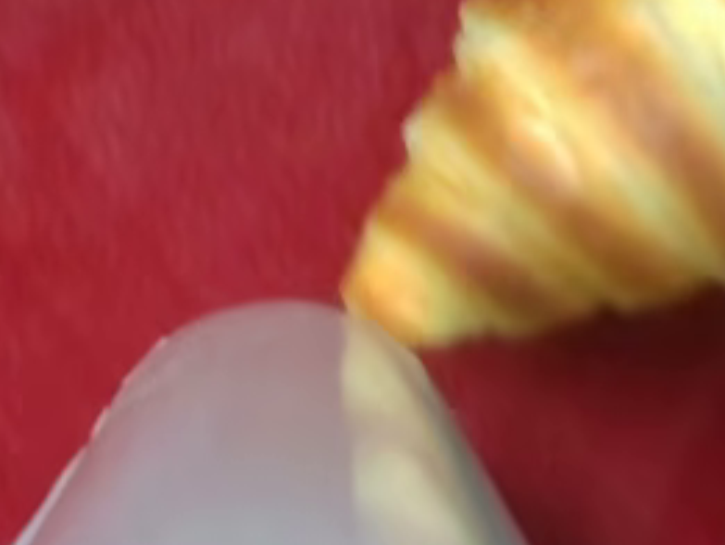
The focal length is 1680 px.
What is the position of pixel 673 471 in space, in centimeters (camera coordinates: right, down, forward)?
(7.0, 4.5, 38.6)

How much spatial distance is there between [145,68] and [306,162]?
4.1cm

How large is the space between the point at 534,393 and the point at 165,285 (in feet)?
0.28

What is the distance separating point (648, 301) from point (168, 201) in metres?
0.10

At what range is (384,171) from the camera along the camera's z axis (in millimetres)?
376

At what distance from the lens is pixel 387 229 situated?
357 millimetres

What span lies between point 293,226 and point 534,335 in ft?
0.20

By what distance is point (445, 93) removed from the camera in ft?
1.17

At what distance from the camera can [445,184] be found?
34.8cm

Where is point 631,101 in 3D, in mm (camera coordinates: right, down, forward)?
(51, -32, 333)

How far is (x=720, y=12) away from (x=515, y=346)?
0.282 ft

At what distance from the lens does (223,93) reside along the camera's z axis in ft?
1.22

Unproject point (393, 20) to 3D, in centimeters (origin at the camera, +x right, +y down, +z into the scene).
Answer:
(0.6, -5.4, 37.5)

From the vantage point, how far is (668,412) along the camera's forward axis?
15.17 inches

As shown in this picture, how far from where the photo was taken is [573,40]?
0.34 m

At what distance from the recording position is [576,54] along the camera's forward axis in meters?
0.34

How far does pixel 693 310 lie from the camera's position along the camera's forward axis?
15.15 inches

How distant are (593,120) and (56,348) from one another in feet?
0.41
